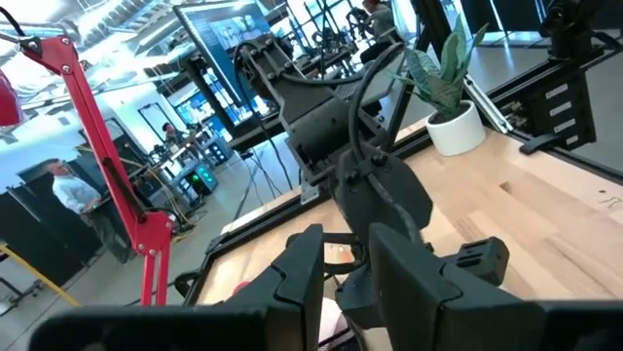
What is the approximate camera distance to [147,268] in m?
0.375

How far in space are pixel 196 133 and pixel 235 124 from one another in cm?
395.4

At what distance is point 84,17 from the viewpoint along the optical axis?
13.155ft

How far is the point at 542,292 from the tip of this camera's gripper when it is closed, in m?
0.320

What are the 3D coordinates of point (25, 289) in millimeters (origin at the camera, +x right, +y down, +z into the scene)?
(-4432, 1690, 4800)

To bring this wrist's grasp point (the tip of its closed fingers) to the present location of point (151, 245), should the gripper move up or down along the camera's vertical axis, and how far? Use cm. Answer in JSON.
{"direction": "down", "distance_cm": 6.1}

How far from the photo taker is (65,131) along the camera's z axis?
4.638 m

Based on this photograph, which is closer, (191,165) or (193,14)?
(193,14)

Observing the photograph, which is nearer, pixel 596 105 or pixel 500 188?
pixel 500 188

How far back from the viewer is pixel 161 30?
481.2 centimetres

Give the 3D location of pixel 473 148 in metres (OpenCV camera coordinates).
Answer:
(0.310, -0.059, 0.609)

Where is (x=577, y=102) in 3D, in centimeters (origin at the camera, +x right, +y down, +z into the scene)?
(56.4, -16.3, 66.7)

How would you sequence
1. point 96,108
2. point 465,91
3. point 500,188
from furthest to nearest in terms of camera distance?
point 465,91
point 500,188
point 96,108

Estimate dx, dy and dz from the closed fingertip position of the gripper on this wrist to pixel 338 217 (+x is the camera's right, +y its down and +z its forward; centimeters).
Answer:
(4.0, 6.2, 55.0)

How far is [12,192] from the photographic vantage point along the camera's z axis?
4240 millimetres

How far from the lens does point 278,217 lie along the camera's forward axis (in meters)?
0.780

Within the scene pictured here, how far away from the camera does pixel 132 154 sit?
15.719 ft

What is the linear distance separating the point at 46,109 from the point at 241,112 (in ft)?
15.686

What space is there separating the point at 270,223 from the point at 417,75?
0.473 m

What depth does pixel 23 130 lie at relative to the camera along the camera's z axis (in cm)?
435.6

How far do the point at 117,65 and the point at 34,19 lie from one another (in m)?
1.126

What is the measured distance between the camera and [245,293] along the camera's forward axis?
62 mm

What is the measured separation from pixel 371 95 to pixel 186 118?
4638mm

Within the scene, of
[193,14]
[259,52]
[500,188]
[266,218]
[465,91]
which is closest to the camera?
[259,52]

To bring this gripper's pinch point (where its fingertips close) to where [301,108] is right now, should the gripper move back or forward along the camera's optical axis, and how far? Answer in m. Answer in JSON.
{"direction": "forward", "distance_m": 0.217}

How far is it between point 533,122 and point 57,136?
19.005 ft

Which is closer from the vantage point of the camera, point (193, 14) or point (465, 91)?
point (465, 91)
